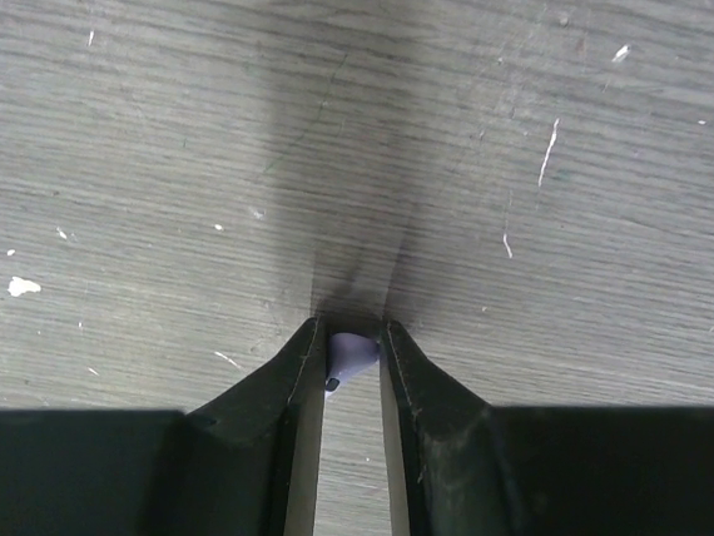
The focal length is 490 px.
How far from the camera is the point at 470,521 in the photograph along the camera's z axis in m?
0.043

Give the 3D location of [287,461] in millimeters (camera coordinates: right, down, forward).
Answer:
(-10, 27, 67)

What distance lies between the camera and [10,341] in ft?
0.530

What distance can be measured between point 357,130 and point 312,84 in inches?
0.57

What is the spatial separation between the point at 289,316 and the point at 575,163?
0.089m

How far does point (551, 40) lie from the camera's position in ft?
0.333

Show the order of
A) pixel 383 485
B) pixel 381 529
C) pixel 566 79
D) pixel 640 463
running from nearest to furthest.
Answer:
pixel 640 463, pixel 566 79, pixel 383 485, pixel 381 529

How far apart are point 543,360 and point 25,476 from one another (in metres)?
0.149

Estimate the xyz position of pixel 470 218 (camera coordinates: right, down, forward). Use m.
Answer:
(0.029, -0.013, 0.127)

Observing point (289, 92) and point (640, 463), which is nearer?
point (640, 463)

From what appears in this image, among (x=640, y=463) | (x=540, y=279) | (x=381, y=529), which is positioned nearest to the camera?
(x=640, y=463)

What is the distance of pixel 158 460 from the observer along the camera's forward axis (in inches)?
1.29

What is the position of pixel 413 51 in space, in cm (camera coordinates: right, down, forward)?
(1.2, -4.6, 10.4)

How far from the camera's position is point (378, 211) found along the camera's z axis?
0.417 feet

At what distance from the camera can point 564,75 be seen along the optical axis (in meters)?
0.106

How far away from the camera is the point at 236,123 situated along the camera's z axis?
11.5 centimetres

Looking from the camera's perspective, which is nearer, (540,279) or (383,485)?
(540,279)

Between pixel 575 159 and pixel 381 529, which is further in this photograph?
pixel 381 529

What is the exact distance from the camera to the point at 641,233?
5.01 inches

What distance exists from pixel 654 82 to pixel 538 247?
46mm

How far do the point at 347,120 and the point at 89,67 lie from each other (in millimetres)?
59

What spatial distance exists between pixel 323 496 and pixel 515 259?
5.39 inches

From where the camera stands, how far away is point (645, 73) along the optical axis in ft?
0.342
